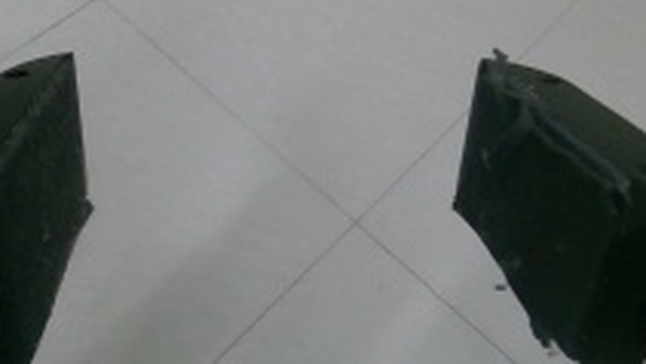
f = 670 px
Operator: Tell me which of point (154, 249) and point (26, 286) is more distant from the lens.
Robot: point (154, 249)
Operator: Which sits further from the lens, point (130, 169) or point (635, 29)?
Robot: point (635, 29)
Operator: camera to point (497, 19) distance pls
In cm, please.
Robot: 19.2
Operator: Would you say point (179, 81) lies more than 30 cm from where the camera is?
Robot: No.
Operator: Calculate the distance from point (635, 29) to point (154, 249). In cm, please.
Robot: 14.7
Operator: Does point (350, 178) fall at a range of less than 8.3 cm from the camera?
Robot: No.
